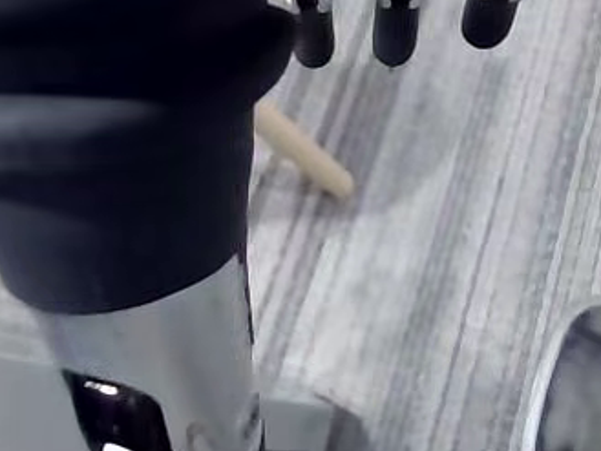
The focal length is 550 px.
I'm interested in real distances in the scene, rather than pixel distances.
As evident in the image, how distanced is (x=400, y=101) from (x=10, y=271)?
1.489ft

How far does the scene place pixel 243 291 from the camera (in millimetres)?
65

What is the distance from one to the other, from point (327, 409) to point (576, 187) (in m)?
0.224

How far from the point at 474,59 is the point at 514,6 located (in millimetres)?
338

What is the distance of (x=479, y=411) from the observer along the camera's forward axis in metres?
0.355

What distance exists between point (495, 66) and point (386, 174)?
0.125m

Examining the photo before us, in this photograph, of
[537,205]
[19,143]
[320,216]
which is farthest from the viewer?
[320,216]

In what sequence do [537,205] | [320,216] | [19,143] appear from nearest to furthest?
[19,143] → [537,205] → [320,216]

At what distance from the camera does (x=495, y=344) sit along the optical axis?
362 millimetres

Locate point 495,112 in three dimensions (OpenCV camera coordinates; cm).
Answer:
(15.2, -8.8, 41.8)

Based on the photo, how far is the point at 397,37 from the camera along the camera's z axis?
15.1cm

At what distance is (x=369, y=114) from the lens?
492 mm

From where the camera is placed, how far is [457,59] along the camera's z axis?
0.457 m

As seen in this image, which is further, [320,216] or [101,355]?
[320,216]

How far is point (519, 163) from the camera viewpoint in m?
0.393

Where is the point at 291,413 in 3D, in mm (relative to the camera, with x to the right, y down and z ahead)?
(-5, 114, 351)

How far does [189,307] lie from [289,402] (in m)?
0.310

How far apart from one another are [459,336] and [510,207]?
98 mm

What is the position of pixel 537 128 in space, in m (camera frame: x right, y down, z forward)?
(0.175, -0.071, 0.394)

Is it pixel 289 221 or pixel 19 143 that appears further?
pixel 289 221

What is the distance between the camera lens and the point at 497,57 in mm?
435

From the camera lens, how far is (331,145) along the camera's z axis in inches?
19.88
